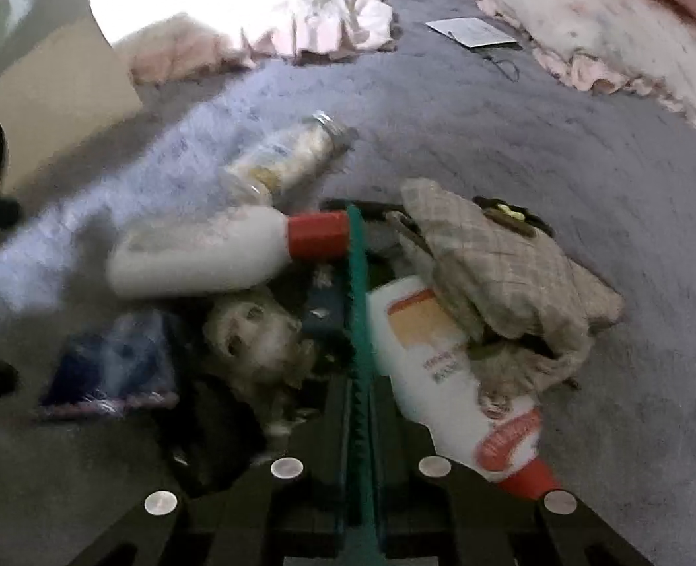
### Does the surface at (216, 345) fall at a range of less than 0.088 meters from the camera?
no

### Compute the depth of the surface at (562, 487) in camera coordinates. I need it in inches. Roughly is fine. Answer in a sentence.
The distance between the lens and the surface at (562, 487) is 6 inches.

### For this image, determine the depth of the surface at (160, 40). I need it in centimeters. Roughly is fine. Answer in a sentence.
The surface at (160, 40) has a depth from the camera of 33 centimeters.

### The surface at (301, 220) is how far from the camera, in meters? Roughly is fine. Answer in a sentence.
The distance from the camera to the surface at (301, 220) is 0.19 meters.

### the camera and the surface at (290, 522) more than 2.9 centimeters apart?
yes

